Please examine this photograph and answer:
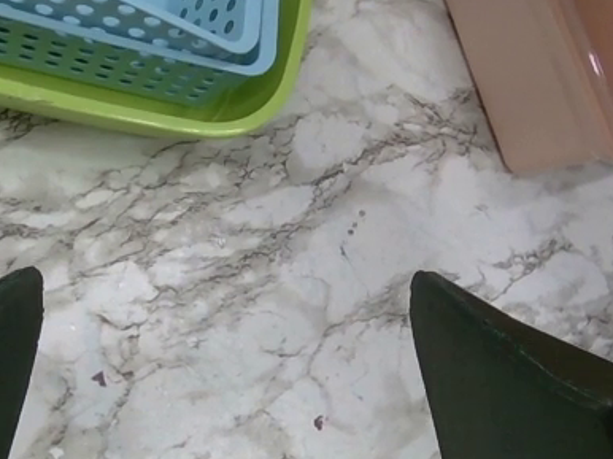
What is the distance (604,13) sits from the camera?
1.515ft

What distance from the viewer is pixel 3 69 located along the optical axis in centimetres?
35.4

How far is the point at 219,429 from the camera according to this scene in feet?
1.297

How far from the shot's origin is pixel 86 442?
0.354 m

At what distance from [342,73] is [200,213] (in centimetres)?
17.1

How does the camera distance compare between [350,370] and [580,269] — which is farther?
[580,269]

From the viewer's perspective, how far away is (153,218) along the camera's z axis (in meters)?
0.397

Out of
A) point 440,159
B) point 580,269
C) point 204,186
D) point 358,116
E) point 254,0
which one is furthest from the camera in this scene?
point 580,269

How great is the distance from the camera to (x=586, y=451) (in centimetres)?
7.6

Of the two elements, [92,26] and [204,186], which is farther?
[204,186]

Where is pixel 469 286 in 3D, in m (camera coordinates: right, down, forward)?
(0.131, 0.046, 0.520)

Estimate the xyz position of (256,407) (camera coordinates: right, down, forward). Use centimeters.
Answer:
(-3.3, 11.6, 41.0)

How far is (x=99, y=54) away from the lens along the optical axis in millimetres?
335

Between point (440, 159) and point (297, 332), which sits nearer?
point (297, 332)

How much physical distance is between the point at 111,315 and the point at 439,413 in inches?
11.11

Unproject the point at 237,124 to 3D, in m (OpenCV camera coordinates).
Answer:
(-0.039, -0.059, 0.347)

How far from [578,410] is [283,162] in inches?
15.22

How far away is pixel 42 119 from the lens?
37.1 cm

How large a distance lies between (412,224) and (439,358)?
0.377 meters

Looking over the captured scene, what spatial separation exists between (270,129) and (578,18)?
0.807 ft

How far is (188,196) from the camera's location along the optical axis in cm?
41.2

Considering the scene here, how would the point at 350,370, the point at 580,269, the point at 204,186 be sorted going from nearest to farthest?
the point at 204,186 → the point at 350,370 → the point at 580,269

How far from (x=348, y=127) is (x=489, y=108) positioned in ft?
0.474
